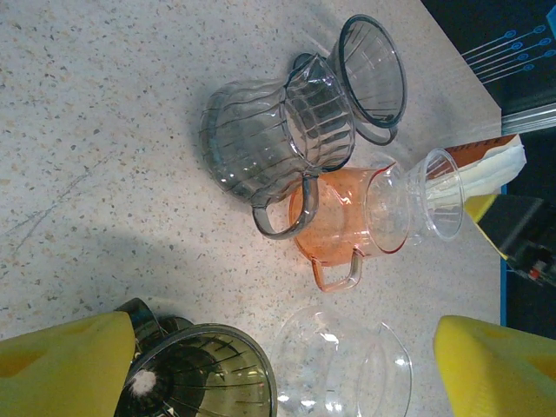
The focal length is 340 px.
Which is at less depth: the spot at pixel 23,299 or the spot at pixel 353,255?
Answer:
spot at pixel 23,299
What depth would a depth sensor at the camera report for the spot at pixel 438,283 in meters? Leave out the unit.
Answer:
0.528
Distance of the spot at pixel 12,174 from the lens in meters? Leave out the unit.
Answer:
0.199
